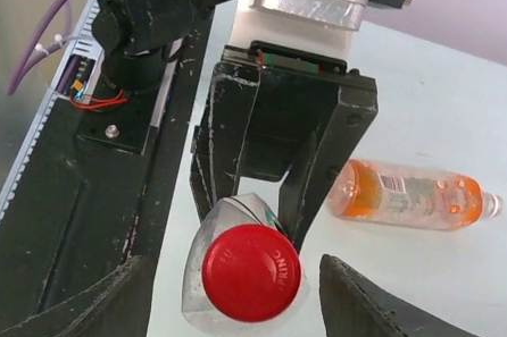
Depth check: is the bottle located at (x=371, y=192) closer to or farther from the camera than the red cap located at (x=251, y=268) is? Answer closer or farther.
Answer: farther
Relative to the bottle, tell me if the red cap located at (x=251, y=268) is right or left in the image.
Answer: left
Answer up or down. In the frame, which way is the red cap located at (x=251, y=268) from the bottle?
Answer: down
